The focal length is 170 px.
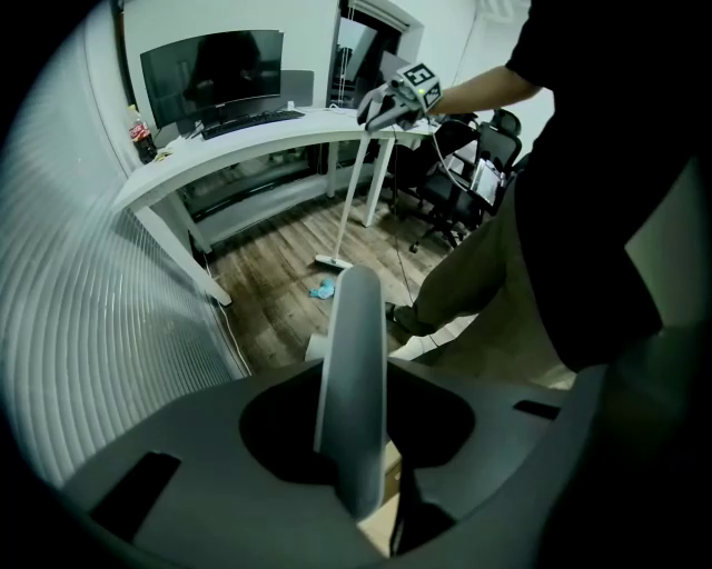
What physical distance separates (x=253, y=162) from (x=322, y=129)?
5.798ft

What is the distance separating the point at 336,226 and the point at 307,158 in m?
0.989

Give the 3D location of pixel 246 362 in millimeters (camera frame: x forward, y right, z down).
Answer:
(702, -533, 408)

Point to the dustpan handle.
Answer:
(354,378)

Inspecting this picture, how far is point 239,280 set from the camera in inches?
36.15

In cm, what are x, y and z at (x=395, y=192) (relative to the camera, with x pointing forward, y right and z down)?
(143.1, 38.9, -82.5)

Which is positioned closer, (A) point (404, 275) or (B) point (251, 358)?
(B) point (251, 358)

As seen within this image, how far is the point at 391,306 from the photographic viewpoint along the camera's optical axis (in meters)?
0.948

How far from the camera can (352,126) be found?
557mm

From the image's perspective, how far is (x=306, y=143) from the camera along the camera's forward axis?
513 mm

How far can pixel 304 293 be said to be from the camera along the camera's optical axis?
3.107ft

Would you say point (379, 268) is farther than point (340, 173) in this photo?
No

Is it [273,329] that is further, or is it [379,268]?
[379,268]

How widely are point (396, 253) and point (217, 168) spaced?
1.131m

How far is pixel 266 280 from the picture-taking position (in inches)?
37.39

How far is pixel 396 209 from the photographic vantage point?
4.915ft

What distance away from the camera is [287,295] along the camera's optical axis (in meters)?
0.927

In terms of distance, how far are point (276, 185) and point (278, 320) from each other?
1263 mm
